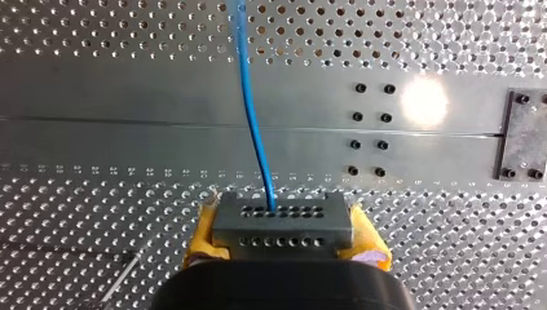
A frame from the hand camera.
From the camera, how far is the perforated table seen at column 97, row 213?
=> Looks like 44.5 centimeters.
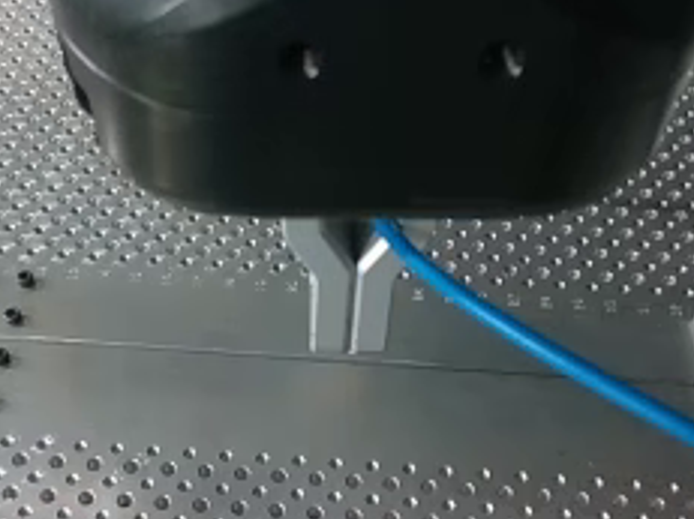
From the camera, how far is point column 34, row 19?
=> Looks like 74.8 centimeters.
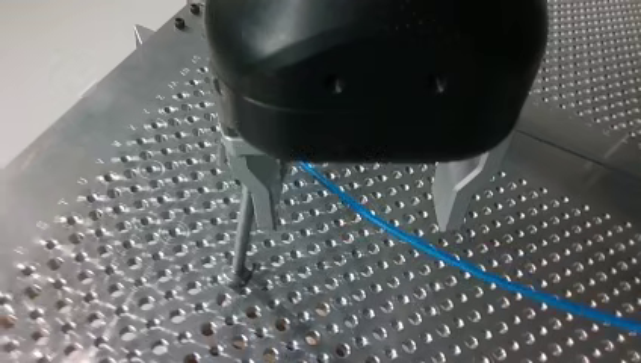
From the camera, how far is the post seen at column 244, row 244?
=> Looks like 26.6 centimeters.
